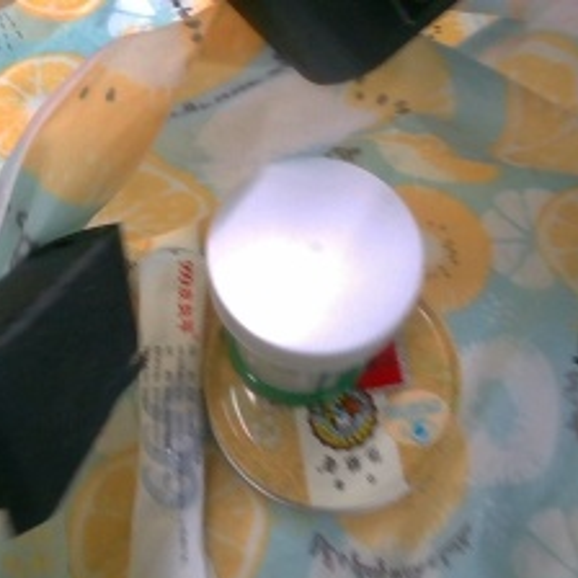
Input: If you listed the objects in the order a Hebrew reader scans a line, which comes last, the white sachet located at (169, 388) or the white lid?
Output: the white sachet
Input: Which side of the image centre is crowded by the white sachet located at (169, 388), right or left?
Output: left
